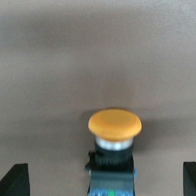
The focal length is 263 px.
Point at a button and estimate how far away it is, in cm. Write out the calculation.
Location: (112, 169)
Edge pixels: (88, 161), (134, 165)
Span in pixels = √((134 − 88)² + (165 − 161)²) = 46 px
Real span ≈ 3.6 cm
Distance from the camera = focal length × real span ÷ span in pixels = 263 × 3.6 ÷ 46 = 20.6 cm
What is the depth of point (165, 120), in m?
0.22
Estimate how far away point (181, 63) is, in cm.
20.7
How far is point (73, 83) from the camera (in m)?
0.21
